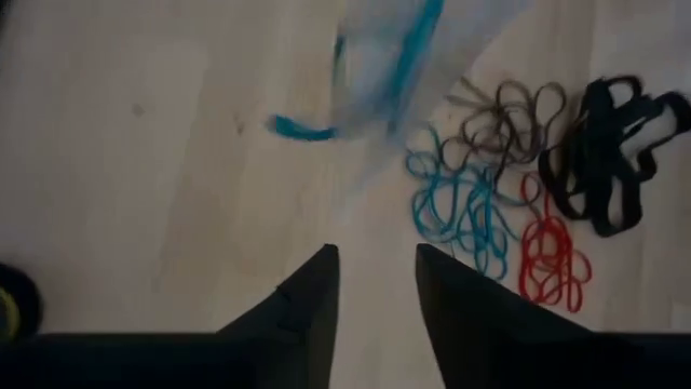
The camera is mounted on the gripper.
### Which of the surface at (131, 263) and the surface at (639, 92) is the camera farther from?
the surface at (639, 92)

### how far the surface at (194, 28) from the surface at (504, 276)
roughly 31.7 centimeters

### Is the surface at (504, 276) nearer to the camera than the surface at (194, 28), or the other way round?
the surface at (194, 28)

